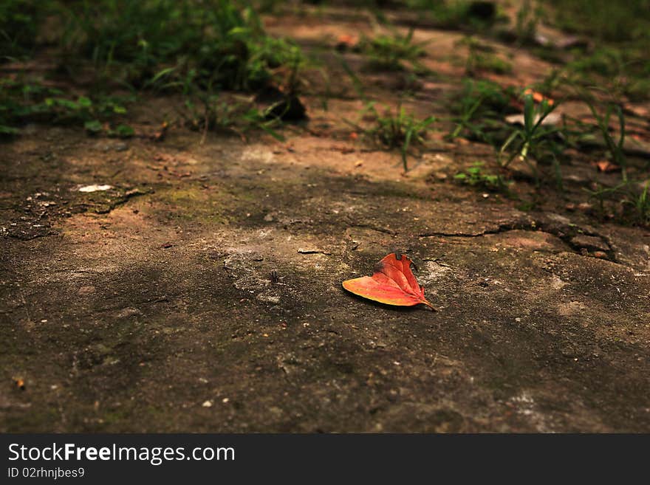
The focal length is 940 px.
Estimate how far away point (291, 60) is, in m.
1.441
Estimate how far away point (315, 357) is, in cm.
85.6
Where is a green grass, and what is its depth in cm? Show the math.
Location: (396, 129)
Edge pixels: (348, 122), (425, 137)
Span in the image = sqrt((425 - 348)^2 + (137 - 122)^2) = 78 px
Actual span: about 10.5 cm
Depth = focal length * actual span / span in the image = 940 * 10.5 / 78 = 126.5 cm
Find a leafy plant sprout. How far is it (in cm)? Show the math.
Location: (529, 133)
Edge pixels: (504, 167), (548, 100)
Span in the image = sqrt((548 - 504)^2 + (167 - 100)^2) = 80 px
Actual span: about 10.3 cm
Depth = focal length * actual span / span in the image = 940 * 10.3 / 80 = 121.0 cm
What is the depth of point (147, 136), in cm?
121.2
